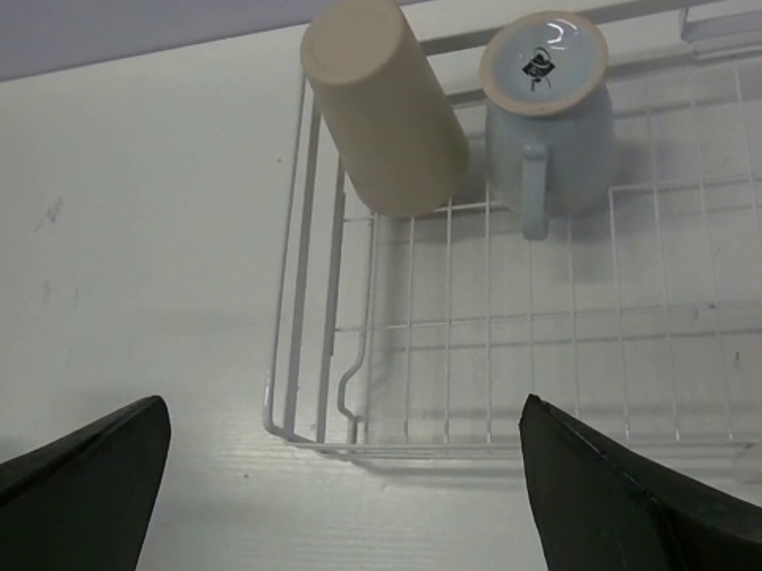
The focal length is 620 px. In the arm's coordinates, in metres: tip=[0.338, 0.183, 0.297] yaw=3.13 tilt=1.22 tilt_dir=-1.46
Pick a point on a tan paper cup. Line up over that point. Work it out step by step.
Tan paper cup: pixel (383, 105)
Spot straight below the gripper: (502, 499)
Offset right in the picture ≈ -0.031 m
Offset up in the picture ≈ 0.202 m
Picture right, in the arm's axes = (cos(yaw), sin(yaw)) = (cos(3.13), sin(3.13)) = (-1.000, 0.012)
Picture up, in the arm's axes = (-sin(yaw), cos(yaw)) = (-0.012, -1.000)
Move = offset right · picture right + offset up · picture up = -0.031 · (-1.000, 0.012) + 0.202 · (-0.012, -1.000) = (0.029, -0.202) m
Goal = tip + move = (0.338, 0.183) + (0.029, -0.202) = (0.367, -0.019) m
Distance to move = √(0.029² + (-0.202)²) = 0.204 m
Already lined up (within 0.02 m)? 0.204 ≥ 0.02, so no
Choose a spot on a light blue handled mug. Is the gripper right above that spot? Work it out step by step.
Light blue handled mug: pixel (549, 128)
Spot straight below the gripper: (502, 499)
Offset right in the picture ≈ 0.054 m
Offset up in the picture ≈ 0.185 m
Picture right, in the arm's axes = (cos(yaw), sin(yaw)) = (cos(3.13), sin(3.13)) = (-1.000, 0.012)
Picture up, in the arm's axes = (-sin(yaw), cos(yaw)) = (-0.012, -1.000)
Move = offset right · picture right + offset up · picture up = 0.054 · (-1.000, 0.012) + 0.185 · (-0.012, -1.000) = (-0.056, -0.184) m
Goal = tip + move = (0.338, 0.183) + (-0.056, -0.184) = (0.282, -0.001) m
Distance to move = √((-0.056)² + (-0.184)²) = 0.192 m
Lined up (within 0.02 m)? 0.192 ≥ 0.02, so no
